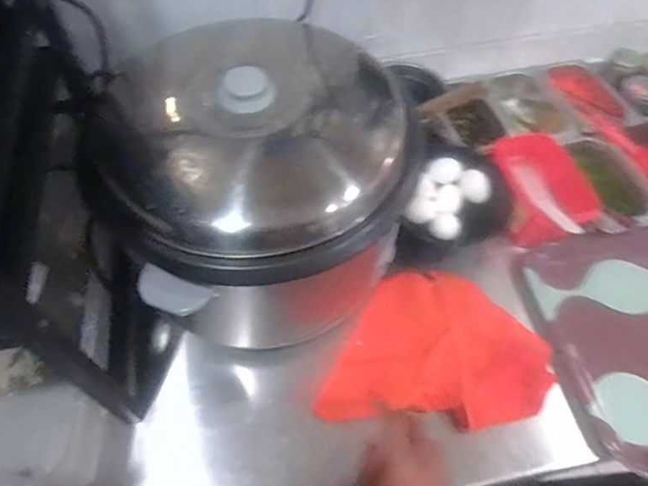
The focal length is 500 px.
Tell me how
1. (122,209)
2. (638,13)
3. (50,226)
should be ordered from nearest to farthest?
1. (50,226)
2. (122,209)
3. (638,13)

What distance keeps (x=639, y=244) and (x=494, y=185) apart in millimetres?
223

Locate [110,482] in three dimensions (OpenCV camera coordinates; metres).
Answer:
(-0.251, 0.275, 0.582)

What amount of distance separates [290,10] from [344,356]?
1.627ft

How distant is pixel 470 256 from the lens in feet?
2.51

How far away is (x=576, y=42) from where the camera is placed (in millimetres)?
886

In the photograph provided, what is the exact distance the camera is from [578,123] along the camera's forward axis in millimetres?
852

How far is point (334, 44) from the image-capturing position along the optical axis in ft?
2.10

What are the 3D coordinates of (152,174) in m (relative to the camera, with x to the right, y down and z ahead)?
(-0.222, -0.089, 0.614)

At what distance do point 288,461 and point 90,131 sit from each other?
450 mm

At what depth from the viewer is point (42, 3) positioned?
48.5 centimetres

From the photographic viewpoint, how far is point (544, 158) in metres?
0.79

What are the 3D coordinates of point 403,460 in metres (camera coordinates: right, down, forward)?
(0.068, 0.191, 0.470)

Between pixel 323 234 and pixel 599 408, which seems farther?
pixel 599 408

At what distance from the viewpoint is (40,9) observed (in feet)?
1.58

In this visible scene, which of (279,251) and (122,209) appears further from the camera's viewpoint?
(122,209)

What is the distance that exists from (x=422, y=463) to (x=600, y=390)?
315mm

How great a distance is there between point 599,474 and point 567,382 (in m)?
0.80

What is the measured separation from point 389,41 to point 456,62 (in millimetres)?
149

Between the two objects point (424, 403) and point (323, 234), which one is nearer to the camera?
point (323, 234)

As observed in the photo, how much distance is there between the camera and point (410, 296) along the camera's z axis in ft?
2.26

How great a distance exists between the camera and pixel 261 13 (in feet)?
2.31

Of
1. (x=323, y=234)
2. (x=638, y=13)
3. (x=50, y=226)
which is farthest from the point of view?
(x=638, y=13)
